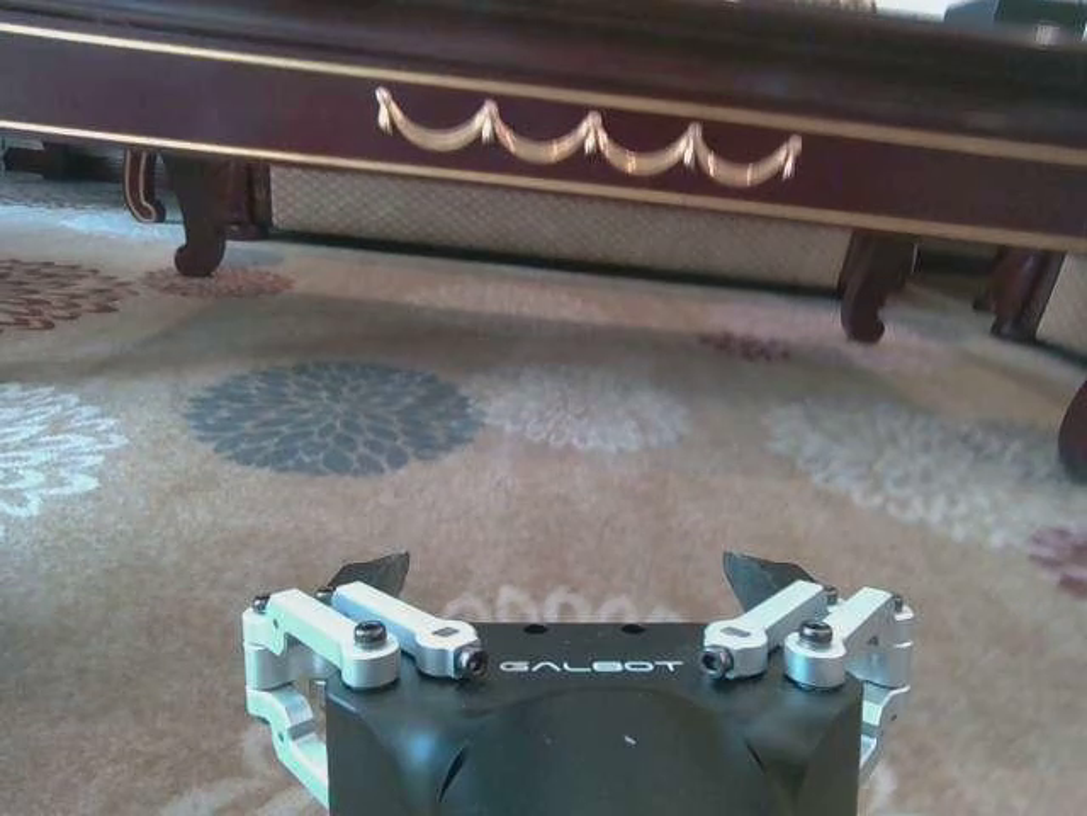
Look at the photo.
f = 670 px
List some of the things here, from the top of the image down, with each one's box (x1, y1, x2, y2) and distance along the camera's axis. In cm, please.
- dark wooden coffee table: [0, 0, 1087, 342]; 70.4 cm
- beige upholstered sofa: [270, 167, 851, 291]; 181.8 cm

